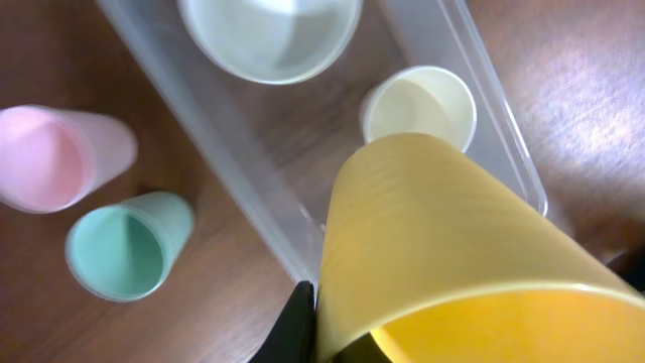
From where the picture was taken, the point at 181,74 is about 11.8 inches away.
The vector from the point at 265,223 to the point at 115,65 has a length of 8.3 inches.
The depth of the point at 62,256 is 13.5 inches.
Checking the point at 586,186 against the point at 265,223, the farther from the camera turns out to be the point at 586,186.
Going straight from the point at 181,74 to the point at 621,227 covers 18.6 inches.
From the point at 62,53 to the point at 586,186 it is 20.5 inches.
The distance between the lens and the point at 115,65 is 11.7 inches.
